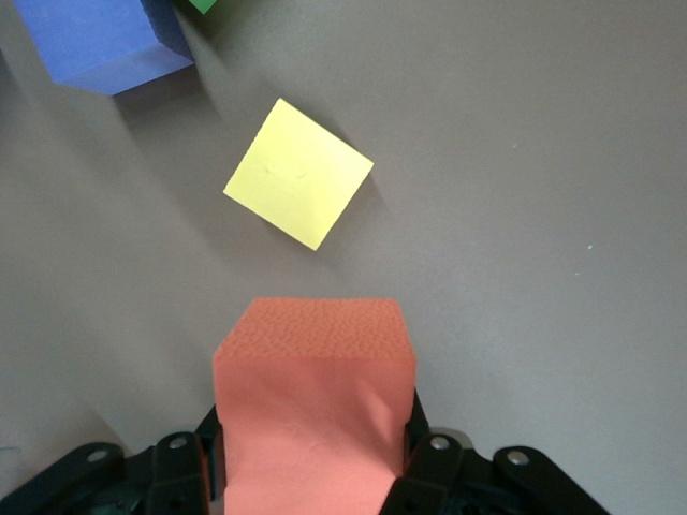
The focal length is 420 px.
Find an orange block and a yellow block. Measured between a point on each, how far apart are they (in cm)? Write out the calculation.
Orange block: at (316, 374), depth ≈ 12.0 cm
Yellow block: at (296, 177), depth ≈ 23.1 cm
Offset across the image ≈ 8.2 cm
Depth offset = 23.1 - 12.0 = 11.1 cm
Total distance = sqrt(offset across the image^2 + depth offset^2) = sqrt(8.2^2 + 11.1^2) = 13.8 cm
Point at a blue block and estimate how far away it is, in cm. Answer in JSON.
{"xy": [108, 47], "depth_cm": 21.1}
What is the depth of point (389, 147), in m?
0.286
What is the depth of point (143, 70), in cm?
24.3
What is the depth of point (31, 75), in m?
0.266
